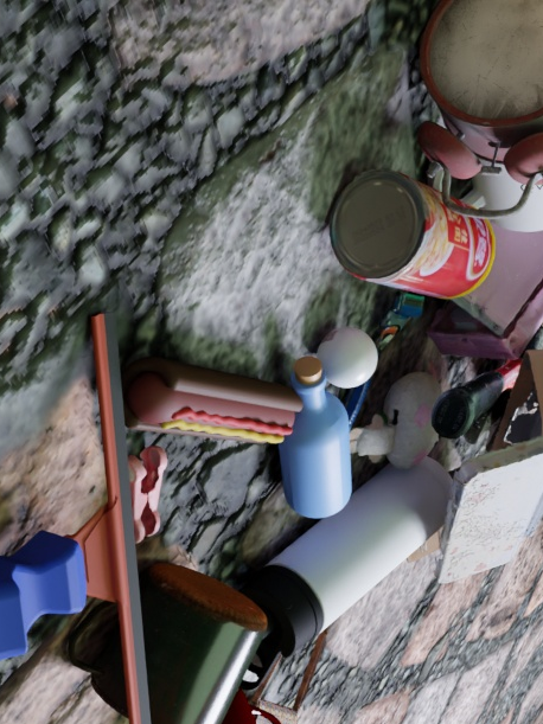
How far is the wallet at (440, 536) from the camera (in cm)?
101.9
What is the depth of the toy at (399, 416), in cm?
85.5
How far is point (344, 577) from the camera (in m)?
0.820
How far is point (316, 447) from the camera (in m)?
0.696
